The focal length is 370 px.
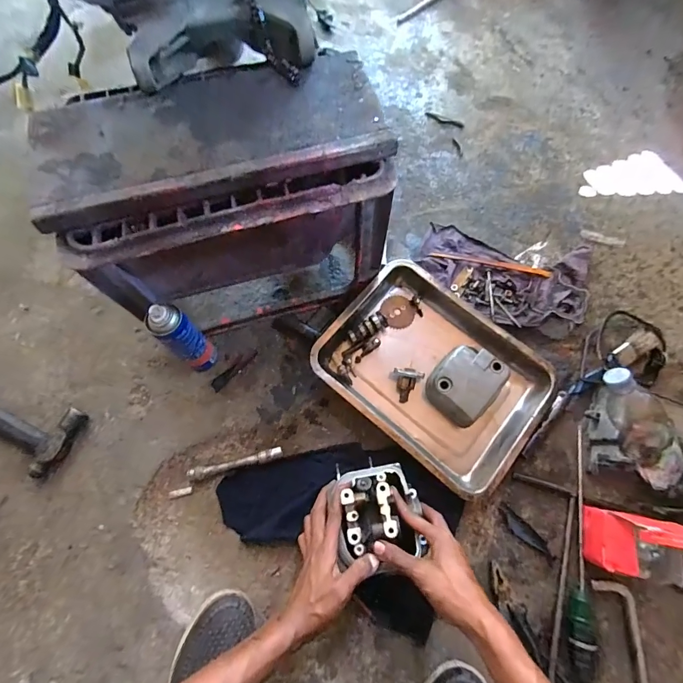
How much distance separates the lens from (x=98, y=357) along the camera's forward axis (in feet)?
2.176

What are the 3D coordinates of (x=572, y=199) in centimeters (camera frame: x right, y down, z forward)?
(48.5, -29.9, 77.9)

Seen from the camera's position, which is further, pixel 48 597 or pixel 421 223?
pixel 421 223

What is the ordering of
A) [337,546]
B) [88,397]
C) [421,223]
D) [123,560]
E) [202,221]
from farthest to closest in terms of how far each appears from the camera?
[421,223], [88,397], [123,560], [337,546], [202,221]

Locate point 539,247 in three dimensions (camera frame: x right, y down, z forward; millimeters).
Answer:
(387, -184, 725)

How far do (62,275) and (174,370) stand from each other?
30.5 centimetres

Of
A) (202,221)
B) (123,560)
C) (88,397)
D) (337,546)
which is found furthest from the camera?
(88,397)

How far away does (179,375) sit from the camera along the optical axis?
642mm

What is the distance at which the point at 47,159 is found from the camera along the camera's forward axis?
42.4 centimetres

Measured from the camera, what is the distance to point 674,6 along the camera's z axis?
3.026 ft

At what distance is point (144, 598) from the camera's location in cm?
52.1

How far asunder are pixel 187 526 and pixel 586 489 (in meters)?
0.631

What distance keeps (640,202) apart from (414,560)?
830 millimetres

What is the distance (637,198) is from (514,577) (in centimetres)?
77.1

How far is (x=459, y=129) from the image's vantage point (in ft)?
2.737

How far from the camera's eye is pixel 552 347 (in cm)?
66.8

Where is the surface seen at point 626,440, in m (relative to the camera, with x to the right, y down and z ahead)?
(0.435, 0.151, 0.566)

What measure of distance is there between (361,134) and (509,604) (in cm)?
66.8

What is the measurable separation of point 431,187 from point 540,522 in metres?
0.663

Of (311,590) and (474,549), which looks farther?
(474,549)

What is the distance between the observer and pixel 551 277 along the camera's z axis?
2.266 ft

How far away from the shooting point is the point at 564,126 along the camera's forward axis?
0.848m

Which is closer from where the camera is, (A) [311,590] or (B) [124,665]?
(A) [311,590]
